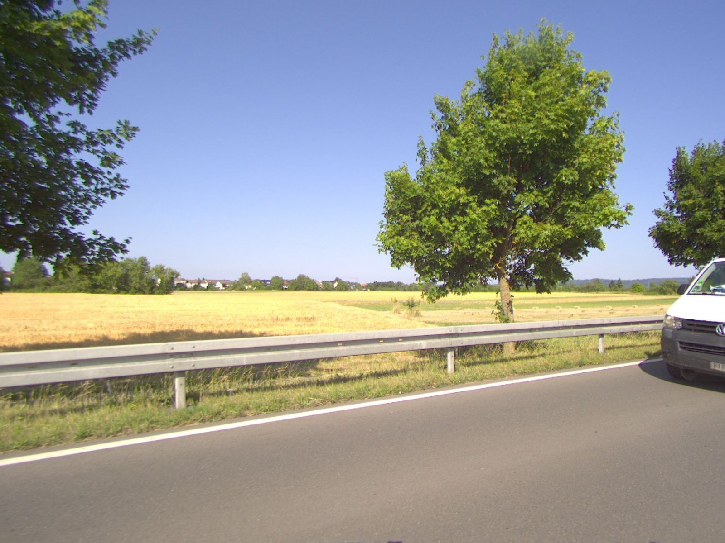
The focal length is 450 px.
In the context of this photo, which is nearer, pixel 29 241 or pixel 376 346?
pixel 376 346

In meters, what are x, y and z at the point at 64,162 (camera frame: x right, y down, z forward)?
(-4.83, -1.71, 7.18)

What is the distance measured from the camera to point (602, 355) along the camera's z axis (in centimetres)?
833

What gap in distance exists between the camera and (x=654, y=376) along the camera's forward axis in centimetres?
672

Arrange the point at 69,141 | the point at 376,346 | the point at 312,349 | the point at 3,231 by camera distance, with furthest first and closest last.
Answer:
the point at 3,231 > the point at 69,141 > the point at 376,346 > the point at 312,349

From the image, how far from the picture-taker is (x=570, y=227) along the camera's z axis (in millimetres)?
9649

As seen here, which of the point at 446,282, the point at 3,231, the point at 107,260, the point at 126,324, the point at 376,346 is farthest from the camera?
the point at 126,324

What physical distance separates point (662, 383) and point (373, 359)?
33.5 feet

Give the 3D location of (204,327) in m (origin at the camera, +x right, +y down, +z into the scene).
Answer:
(-6.66, 2.30, 18.72)

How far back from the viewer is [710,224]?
18564 mm

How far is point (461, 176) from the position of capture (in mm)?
10344

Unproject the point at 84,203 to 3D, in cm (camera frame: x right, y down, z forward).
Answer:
(-517, -121, 823)

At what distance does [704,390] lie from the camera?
6.01 metres

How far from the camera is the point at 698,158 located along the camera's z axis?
2154 centimetres

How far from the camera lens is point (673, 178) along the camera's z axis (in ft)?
70.4

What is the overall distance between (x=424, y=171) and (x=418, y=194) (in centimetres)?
60

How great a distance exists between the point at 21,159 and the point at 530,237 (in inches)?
373

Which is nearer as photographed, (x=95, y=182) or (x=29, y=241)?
(x=29, y=241)

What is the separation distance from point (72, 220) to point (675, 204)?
2209cm

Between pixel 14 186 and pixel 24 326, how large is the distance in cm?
1205

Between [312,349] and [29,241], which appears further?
[29,241]

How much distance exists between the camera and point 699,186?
19.3m

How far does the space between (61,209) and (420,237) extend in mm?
7653
